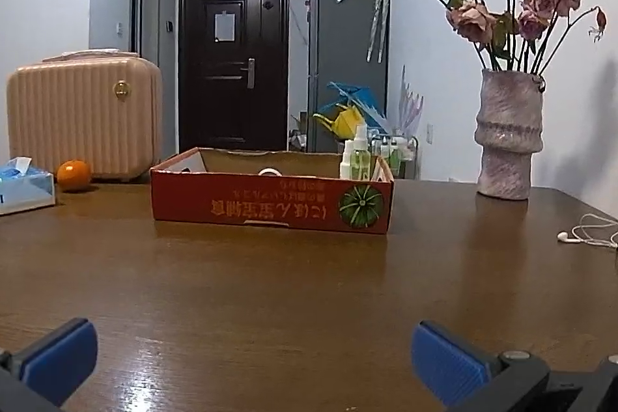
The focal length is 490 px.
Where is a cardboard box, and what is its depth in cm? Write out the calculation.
Pixel: (206, 184)
Edge pixels: (151, 181), (392, 196)
Size in the image = sqrt((392 - 151)**2 + (196 - 181)**2) = 241 px
True size ~ 32.0 cm
Depth = focal length * true size / size in the image = 490 * 32.0 / 241 = 65.1 cm
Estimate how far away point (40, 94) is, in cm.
84.7
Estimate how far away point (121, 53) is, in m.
0.901
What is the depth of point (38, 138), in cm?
87.0
